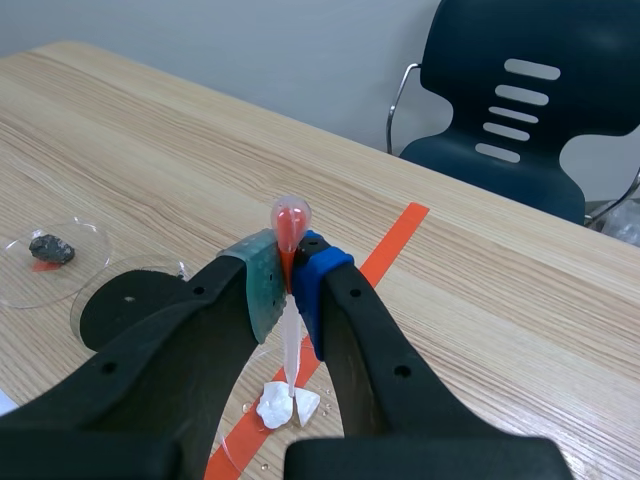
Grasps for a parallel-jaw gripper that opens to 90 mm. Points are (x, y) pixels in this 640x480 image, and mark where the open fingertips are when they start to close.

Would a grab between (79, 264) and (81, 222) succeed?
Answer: No

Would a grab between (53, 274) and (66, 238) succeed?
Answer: Yes

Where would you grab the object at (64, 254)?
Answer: [[47, 274], [66, 239]]

